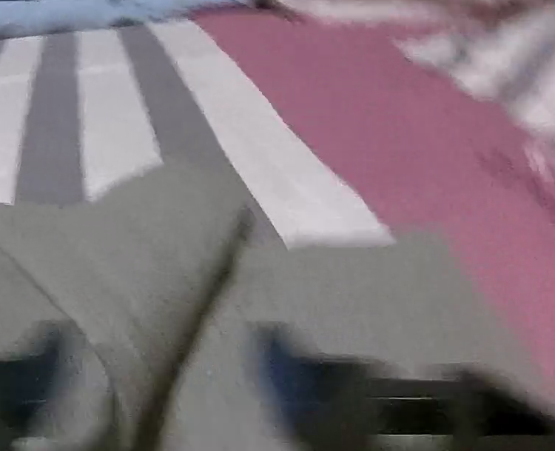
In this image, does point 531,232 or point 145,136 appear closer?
point 531,232

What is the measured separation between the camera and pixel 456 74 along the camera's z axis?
612mm

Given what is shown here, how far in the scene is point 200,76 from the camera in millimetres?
571

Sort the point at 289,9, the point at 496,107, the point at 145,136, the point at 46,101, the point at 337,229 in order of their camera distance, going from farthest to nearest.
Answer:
the point at 289,9, the point at 496,107, the point at 46,101, the point at 145,136, the point at 337,229

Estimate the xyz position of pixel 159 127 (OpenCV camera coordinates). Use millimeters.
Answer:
(-101, -85, 459)

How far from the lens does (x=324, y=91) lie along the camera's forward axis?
0.558 meters

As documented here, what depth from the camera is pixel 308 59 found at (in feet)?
2.118

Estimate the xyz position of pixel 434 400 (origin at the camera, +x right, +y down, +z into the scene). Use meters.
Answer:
(0.026, 0.028, 0.083)

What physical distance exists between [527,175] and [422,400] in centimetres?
41.0

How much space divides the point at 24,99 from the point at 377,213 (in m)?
0.363

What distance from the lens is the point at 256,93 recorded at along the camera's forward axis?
53.9cm

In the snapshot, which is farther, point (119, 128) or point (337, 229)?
point (119, 128)

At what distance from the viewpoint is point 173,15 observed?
774mm

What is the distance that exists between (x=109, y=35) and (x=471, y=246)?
1.910 feet

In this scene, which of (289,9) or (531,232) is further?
(289,9)

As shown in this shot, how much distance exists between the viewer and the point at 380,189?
39.5cm

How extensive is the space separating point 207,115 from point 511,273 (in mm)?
296

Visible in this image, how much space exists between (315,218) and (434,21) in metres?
0.651

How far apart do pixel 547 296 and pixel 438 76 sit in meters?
0.391

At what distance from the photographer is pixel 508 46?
0.595 m

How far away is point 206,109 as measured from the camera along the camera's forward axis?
1.622 ft

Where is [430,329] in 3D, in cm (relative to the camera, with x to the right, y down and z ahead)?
(7.8, 5.2, 26.5)

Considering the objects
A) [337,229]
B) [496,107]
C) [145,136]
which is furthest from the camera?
[496,107]
